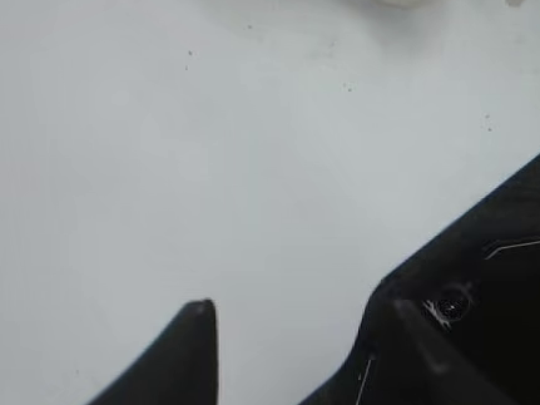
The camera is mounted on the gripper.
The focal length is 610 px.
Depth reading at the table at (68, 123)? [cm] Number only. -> 40
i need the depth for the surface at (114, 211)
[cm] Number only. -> 39
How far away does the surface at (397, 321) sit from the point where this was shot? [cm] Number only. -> 11
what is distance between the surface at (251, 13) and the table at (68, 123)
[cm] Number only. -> 14
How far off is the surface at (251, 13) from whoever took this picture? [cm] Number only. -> 41
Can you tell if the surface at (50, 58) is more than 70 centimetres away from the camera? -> No.
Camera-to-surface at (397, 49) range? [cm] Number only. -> 40
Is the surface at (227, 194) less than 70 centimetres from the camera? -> Yes.
